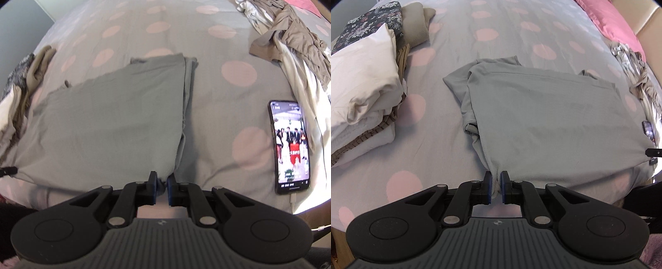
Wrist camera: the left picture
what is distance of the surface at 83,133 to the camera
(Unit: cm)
about 28.9 cm
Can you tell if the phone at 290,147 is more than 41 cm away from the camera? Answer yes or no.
no
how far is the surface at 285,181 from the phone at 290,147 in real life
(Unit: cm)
about 5.5 cm
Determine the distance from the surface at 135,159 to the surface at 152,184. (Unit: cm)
about 12.6 cm
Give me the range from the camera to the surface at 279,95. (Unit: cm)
about 22.2 cm
